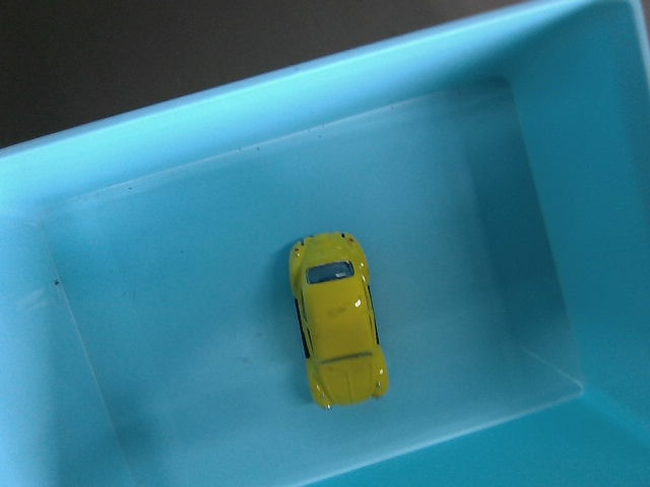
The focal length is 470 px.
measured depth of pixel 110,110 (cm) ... 27.9
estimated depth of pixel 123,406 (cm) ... 29.3
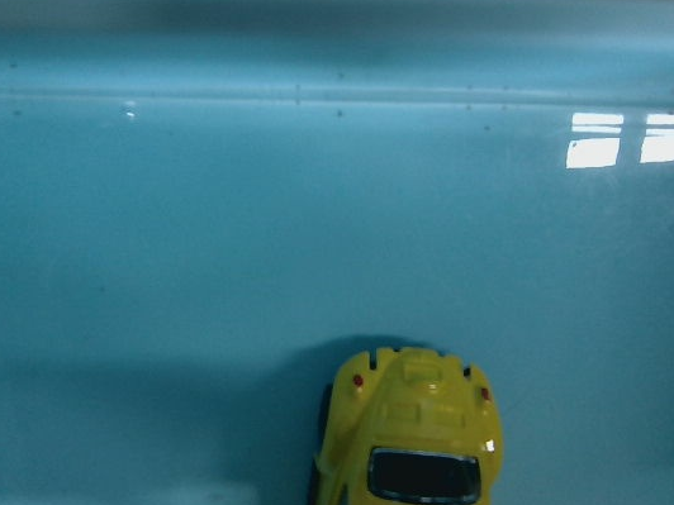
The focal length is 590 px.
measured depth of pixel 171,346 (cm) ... 16.2
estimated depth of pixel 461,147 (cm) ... 15.3
